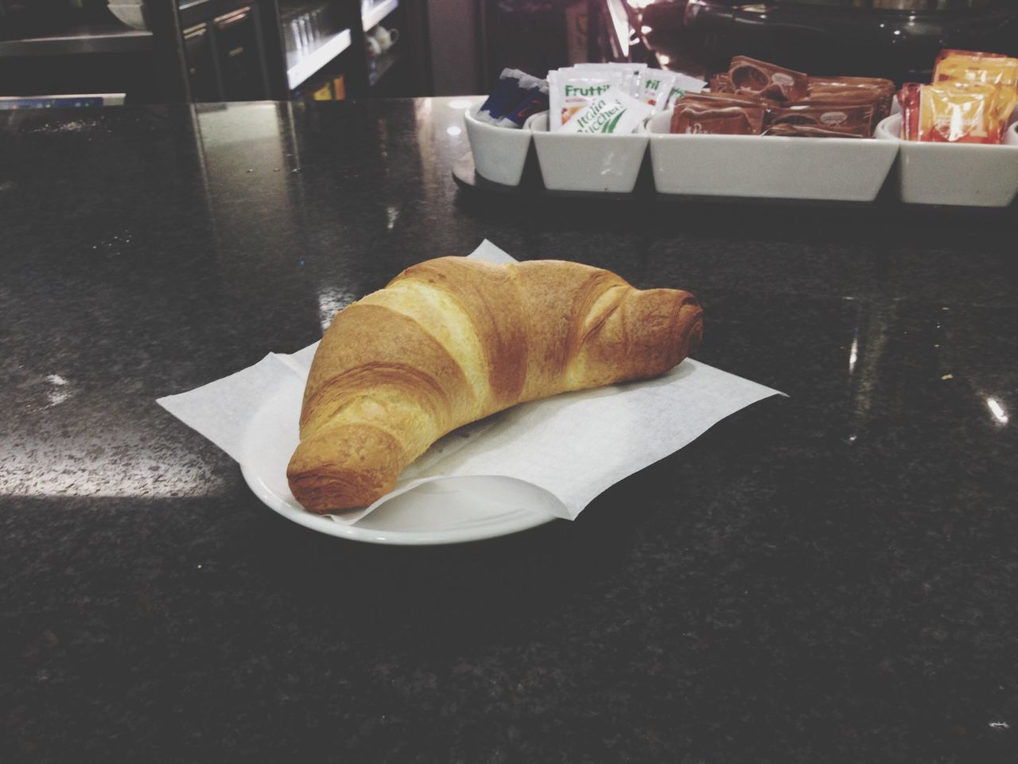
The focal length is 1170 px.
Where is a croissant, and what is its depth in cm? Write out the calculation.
Location: (469, 360)
Edges: (301, 425), (689, 294)
Apparent span = sqrt((689 - 301)^2 + (425 - 294)^2) = 410 px
Actual span: about 15.9 cm
Distance = focal length * actual span / apparent span = 1170 * 15.9 / 410 = 45.4 cm
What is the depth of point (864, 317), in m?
0.573
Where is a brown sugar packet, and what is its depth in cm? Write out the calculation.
Location: (828, 115)
Edges: (771, 113), (872, 117)
Apparent span = sqrt((872 - 771)^2 + (117 - 113)^2) = 101 px
Actual span: about 5.8 cm
Distance = focal length * actual span / apparent span = 1170 * 5.8 / 101 = 67.2 cm
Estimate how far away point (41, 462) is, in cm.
47.6
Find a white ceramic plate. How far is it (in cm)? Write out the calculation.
Location: (399, 512)
Edges: (243, 451), (552, 519)
Apparent span = sqrt((552 - 243)^2 + (519 - 451)^2) = 316 px
Actual span: about 11.0 cm
Distance = focal length * actual span / apparent span = 1170 * 11.0 / 316 = 40.7 cm
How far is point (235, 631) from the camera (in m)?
0.398
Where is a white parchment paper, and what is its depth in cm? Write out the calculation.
Location: (503, 439)
Edges: (162, 403), (778, 393)
Apparent span = sqrt((778 - 162)^2 + (403 - 393)^2) = 616 px
Actual span: about 24.2 cm
Distance = focal length * actual span / apparent span = 1170 * 24.2 / 616 = 46.0 cm
